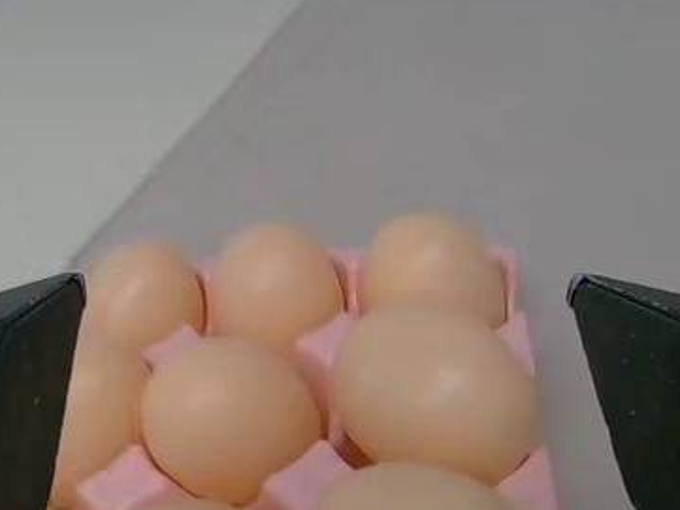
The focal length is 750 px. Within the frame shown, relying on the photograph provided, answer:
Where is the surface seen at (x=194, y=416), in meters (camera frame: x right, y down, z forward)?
(-0.032, 0.036, 0.160)

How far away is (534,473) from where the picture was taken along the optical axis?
15.2 cm

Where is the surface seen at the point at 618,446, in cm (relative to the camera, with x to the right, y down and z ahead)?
(3.5, 2.4, 9.7)

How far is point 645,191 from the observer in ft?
0.901

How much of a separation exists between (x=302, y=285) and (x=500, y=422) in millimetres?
72

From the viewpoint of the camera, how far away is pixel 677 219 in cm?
25.9

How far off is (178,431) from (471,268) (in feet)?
0.293

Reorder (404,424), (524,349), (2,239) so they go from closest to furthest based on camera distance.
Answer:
(404,424)
(524,349)
(2,239)

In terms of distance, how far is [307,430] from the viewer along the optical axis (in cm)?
16.7

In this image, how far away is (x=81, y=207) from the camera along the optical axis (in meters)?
0.342

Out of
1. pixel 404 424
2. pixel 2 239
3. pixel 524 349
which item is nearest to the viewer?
pixel 404 424

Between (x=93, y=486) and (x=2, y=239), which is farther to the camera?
(x=2, y=239)

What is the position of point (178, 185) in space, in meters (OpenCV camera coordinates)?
(-0.076, -0.033, 0.342)

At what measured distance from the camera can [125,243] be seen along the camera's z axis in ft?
1.017

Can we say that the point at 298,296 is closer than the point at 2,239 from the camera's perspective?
Yes

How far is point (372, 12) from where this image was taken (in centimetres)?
47.3

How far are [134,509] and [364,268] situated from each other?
3.50 inches

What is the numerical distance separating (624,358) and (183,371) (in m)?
0.102

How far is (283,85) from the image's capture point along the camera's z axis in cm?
41.0

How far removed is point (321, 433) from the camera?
172 mm

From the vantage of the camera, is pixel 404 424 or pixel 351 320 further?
pixel 351 320

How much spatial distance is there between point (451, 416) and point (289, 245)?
8.2cm
